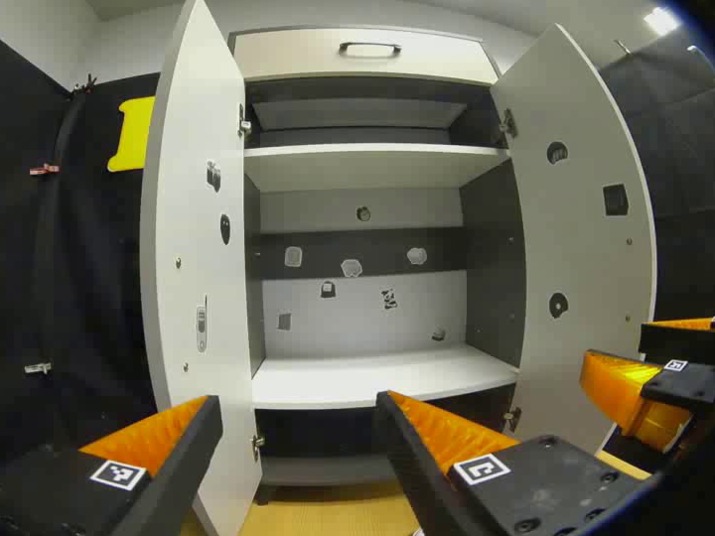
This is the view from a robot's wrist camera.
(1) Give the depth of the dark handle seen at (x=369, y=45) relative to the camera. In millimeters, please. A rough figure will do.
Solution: about 473mm
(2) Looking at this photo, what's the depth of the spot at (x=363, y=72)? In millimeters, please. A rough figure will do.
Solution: about 477mm
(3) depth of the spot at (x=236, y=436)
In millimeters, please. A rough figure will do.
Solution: about 343mm
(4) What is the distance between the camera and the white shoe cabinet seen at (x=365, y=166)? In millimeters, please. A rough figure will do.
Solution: about 575mm
